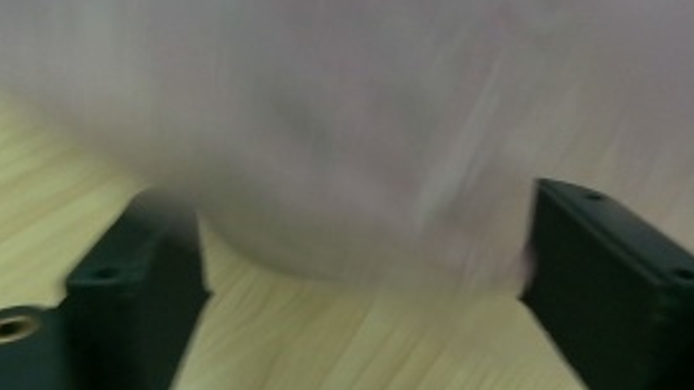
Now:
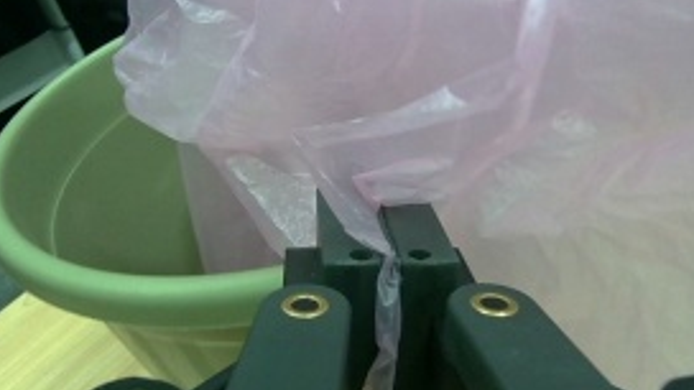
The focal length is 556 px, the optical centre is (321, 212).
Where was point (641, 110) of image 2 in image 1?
out of view
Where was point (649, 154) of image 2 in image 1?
out of view
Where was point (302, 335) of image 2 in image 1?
on the gripper
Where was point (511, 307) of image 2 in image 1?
on the gripper
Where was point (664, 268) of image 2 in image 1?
out of view
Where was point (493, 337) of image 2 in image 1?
on the gripper
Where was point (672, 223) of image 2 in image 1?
out of view
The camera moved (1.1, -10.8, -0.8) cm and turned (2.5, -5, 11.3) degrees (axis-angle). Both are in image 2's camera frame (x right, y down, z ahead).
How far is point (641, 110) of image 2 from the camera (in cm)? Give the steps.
Match in image 1: out of view, so can't triangulate
Estimated depth ≈ 12.2 cm
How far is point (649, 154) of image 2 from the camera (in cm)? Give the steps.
Match in image 1: out of view, so can't triangulate
Estimated depth ≈ 12.2 cm
